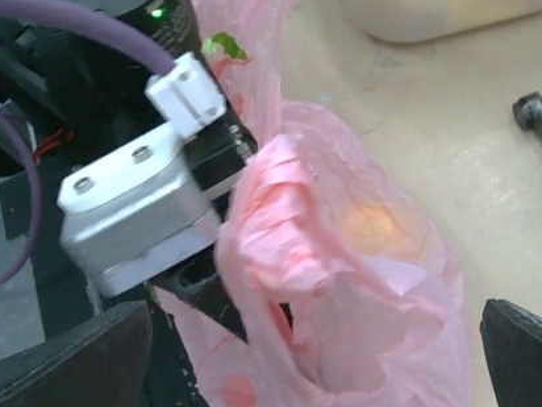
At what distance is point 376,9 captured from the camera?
48.9 cm

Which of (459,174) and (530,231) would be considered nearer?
(530,231)

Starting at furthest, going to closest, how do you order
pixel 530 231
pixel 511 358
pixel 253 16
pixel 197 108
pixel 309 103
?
pixel 309 103 > pixel 530 231 > pixel 253 16 > pixel 197 108 > pixel 511 358

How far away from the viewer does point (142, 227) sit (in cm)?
17.0

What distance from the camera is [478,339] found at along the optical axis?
1.291ft

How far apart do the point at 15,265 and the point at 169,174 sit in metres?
0.39

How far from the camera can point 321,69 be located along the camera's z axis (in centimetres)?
53.9

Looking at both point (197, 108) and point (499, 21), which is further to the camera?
point (499, 21)

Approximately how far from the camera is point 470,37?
1.688 feet

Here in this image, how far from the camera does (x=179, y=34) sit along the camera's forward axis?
0.736 feet

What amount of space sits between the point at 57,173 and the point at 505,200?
0.40 meters

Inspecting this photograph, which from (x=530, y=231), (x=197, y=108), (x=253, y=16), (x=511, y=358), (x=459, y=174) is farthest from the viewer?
(x=459, y=174)

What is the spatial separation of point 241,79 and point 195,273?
125 millimetres

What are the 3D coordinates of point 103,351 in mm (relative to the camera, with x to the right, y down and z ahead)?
(-34, 30, 119)

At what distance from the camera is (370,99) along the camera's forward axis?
0.51 m

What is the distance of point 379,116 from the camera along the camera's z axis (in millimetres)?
499

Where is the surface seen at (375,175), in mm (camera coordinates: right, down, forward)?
(85, -22, 456)

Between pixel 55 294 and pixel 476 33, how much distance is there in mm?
436

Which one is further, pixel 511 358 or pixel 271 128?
pixel 271 128

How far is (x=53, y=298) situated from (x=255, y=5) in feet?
1.03

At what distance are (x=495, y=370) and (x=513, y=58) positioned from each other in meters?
0.43

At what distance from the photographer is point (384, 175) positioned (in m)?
0.46

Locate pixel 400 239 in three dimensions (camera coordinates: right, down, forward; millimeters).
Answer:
(98, 27, 425)
